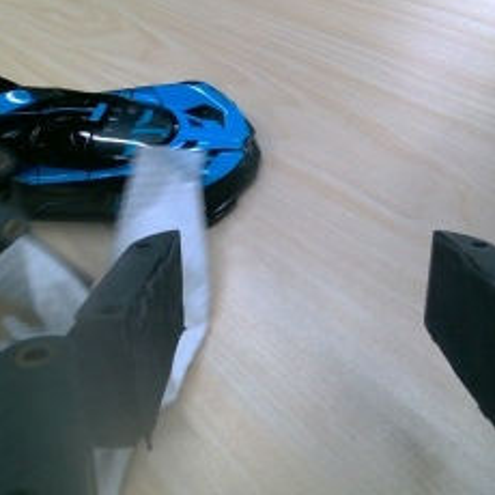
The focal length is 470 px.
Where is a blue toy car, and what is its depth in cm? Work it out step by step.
Position in the image: (72, 134)
Edge pixels: (99, 218), (103, 93)
Size in the image = √((103 − 99)² + (218 − 93)²) = 125 px
Real size ≈ 5.7 cm
Depth = focal length × real size / size in the image = 470 × 5.7 / 125 = 21.4 cm
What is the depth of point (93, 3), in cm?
35.4
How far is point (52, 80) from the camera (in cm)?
29.2
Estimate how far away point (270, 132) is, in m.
0.226
